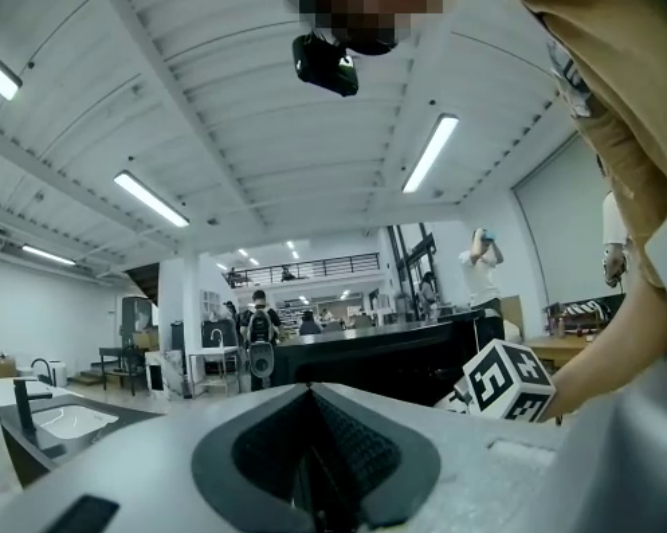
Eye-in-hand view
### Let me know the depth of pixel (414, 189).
273.9 cm

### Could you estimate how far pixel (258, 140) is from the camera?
199.1 cm

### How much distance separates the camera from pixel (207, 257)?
422.1 cm

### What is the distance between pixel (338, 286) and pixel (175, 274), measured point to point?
392.9 cm

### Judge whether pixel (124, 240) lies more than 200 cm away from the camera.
yes

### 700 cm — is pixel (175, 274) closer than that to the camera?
yes

